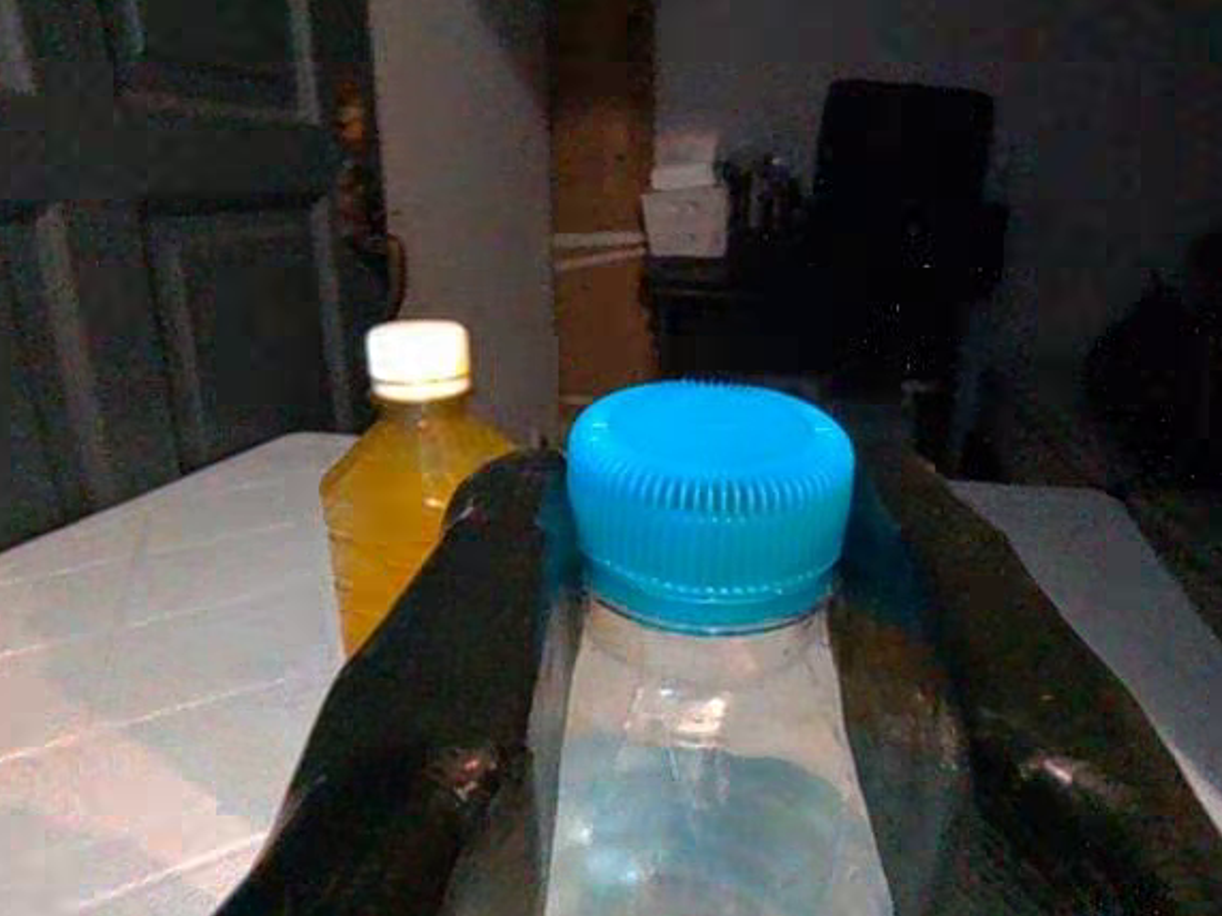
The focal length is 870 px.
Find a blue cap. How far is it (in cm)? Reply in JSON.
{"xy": [709, 491], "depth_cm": 7.7}
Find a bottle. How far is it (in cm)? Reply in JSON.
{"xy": [386, 493], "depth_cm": 25.0}
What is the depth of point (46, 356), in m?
0.65
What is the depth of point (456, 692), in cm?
6.0
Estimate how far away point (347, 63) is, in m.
1.02
